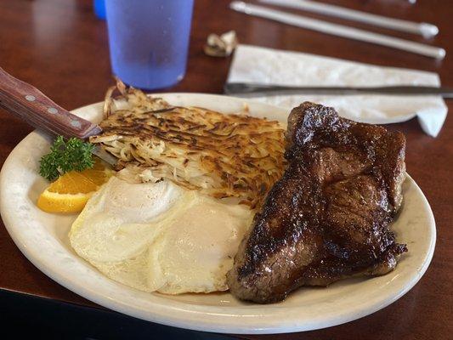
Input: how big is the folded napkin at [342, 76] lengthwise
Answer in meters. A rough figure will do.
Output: 0.22m
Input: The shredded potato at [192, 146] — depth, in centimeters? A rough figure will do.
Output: 64cm
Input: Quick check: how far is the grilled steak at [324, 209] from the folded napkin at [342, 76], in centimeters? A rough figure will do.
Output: 31cm
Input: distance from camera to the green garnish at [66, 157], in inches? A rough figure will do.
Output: 24in
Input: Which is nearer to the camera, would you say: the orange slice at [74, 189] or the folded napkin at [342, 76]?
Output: The orange slice
